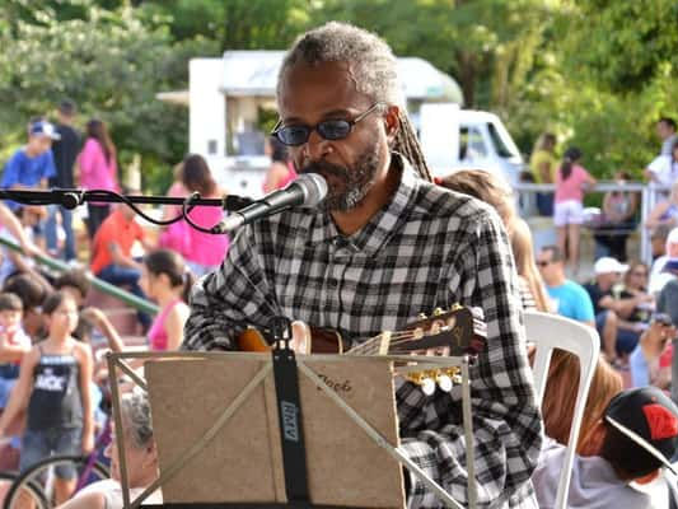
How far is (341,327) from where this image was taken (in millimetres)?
4760

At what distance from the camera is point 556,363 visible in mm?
6529

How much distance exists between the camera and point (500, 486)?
14.3 ft

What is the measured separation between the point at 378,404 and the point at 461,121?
28570 mm

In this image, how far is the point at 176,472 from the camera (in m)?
4.09

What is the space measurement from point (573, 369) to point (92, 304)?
12.2 m

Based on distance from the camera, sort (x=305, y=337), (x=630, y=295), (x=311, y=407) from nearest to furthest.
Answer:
(x=311, y=407)
(x=305, y=337)
(x=630, y=295)

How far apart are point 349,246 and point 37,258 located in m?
13.1

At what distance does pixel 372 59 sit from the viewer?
4772 millimetres

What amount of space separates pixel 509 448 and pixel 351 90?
0.83m

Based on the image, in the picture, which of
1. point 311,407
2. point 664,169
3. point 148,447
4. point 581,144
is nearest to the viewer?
point 311,407

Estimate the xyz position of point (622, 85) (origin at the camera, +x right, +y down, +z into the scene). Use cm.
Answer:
(341, -203, 2648)

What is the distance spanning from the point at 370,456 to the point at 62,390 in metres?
8.23

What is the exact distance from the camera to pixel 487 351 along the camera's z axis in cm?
445

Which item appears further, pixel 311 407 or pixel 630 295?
pixel 630 295

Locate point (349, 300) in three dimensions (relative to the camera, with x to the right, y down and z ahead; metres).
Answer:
(0.02, 0.10, 4.74)

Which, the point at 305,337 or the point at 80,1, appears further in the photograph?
the point at 80,1

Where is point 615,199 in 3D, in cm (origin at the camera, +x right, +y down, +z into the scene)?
(319, -64, 2548)

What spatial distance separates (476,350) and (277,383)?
47 cm

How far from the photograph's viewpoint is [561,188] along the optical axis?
1011 inches

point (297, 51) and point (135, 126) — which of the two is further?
point (135, 126)

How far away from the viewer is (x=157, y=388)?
4.11 meters

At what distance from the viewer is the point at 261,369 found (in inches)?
151
